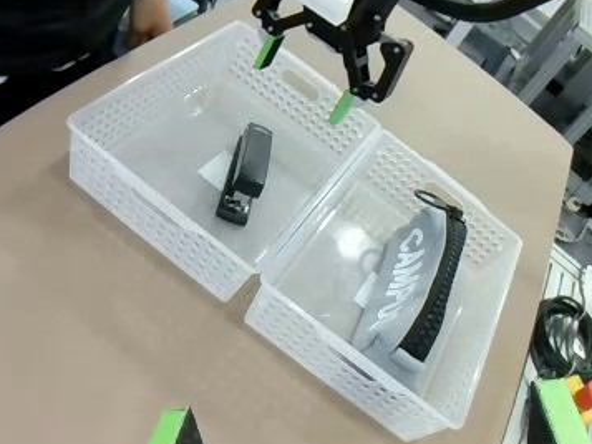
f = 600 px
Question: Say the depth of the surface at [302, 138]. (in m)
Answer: It's about 0.718 m away.

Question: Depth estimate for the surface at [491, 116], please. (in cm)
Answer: The surface at [491, 116] sits about 97.8 cm away.

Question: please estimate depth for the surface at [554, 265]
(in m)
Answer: About 1.009 m from the camera.

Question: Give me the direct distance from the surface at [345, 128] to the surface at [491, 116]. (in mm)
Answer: Best guess: 398 mm.

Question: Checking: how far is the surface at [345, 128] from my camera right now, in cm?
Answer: Close to 69.9 cm.

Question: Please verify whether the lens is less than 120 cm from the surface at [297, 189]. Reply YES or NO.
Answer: YES.

